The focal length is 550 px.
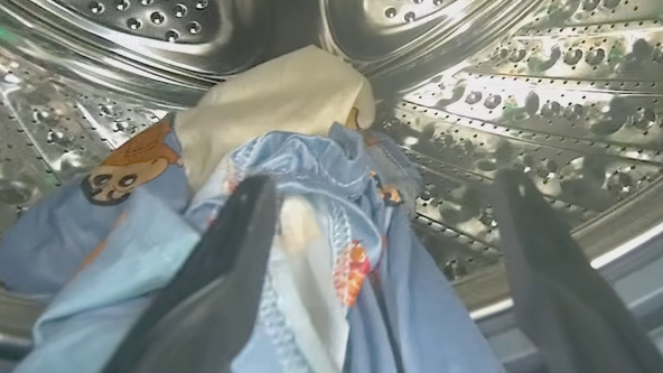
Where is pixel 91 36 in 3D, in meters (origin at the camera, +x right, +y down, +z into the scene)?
(-0.176, -0.110, 0.410)

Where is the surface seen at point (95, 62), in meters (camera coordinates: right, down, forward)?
(-0.172, -0.091, 0.413)

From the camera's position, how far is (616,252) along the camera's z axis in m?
0.196

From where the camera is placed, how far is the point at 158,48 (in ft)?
1.397

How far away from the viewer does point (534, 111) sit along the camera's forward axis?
1.193ft

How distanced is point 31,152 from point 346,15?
0.746 ft

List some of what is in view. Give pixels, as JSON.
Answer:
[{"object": "clothes", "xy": [311, 280]}]

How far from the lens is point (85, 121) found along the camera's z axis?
38.0 cm

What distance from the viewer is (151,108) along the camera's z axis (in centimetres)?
42.2

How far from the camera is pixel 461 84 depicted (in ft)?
1.362

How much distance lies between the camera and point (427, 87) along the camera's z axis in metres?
0.432

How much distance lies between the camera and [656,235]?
0.621 feet
